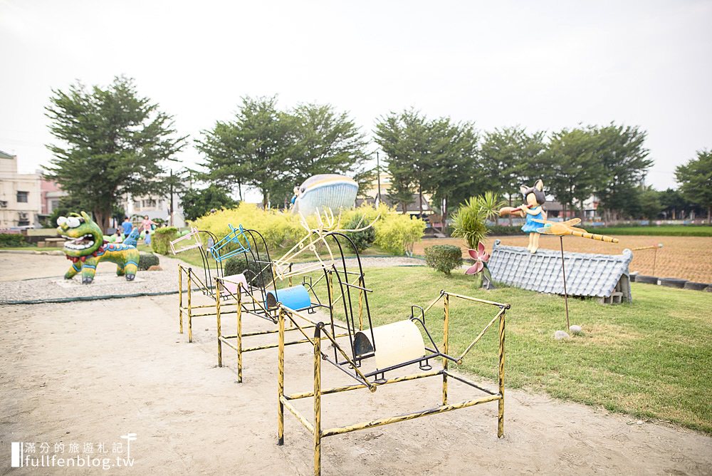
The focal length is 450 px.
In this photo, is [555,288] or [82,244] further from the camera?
[82,244]

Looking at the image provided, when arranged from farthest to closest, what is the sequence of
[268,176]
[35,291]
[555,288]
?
[268,176], [35,291], [555,288]

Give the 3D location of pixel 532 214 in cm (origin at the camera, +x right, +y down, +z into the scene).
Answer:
(344, -45, 877)

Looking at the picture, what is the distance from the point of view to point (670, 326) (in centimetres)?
636

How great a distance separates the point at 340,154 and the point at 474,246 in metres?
27.4

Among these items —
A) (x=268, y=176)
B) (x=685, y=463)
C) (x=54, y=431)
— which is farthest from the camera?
(x=268, y=176)

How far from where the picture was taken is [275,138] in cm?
3484

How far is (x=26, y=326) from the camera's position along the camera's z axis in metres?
7.50

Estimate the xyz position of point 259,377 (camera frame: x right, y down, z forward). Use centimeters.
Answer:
(-106, 153, 497)

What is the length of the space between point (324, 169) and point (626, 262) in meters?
28.9

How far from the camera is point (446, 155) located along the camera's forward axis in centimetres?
3725

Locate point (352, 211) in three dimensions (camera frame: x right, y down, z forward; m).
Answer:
(-0.16, -1.09, 18.84)

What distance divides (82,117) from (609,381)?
118ft

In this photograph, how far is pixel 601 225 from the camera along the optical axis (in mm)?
48062

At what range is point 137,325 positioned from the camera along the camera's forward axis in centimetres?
761

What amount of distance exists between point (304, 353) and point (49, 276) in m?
12.2

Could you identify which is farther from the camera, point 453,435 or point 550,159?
point 550,159

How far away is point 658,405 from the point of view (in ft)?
13.1

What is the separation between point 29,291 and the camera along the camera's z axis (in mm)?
11164

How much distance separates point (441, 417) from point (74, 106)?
36.0 m

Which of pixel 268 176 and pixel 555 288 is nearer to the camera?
pixel 555 288

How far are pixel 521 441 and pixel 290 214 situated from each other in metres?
15.7

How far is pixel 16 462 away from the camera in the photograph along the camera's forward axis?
3.15 metres
